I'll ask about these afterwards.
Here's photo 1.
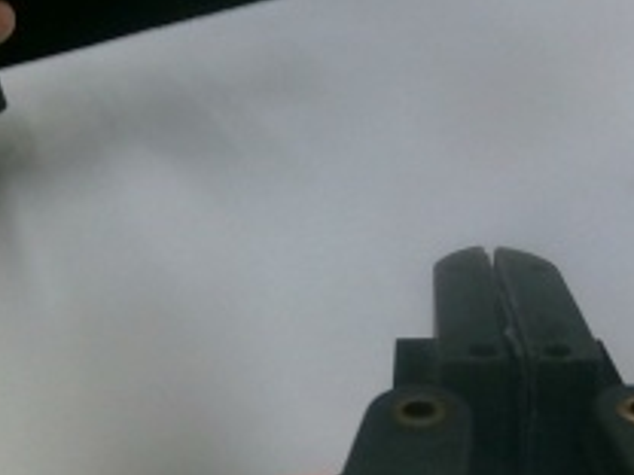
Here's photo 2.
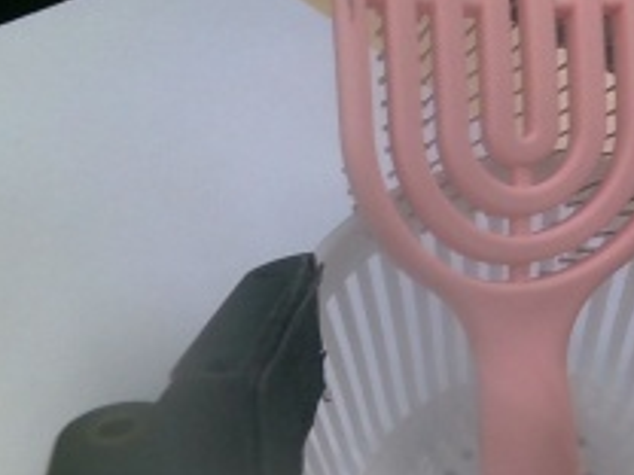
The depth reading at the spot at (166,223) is 29.1 centimetres.
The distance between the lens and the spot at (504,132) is 9.0 centimetres.
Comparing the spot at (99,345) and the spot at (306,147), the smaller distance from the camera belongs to the spot at (99,345).
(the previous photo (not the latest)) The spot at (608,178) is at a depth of 25.3 centimetres.
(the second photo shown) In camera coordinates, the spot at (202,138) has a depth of 32.7 centimetres.
